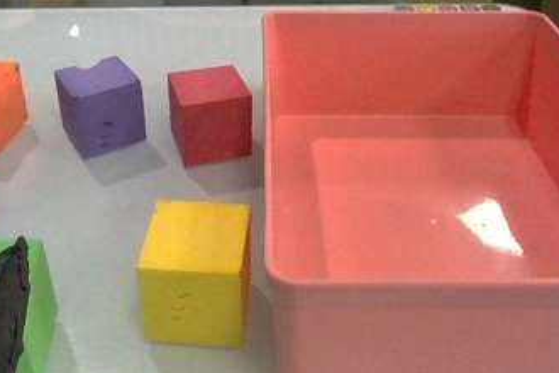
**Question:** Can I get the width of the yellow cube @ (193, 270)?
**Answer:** 6.2 centimetres

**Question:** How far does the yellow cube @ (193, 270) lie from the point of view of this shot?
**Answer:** 37.6 centimetres

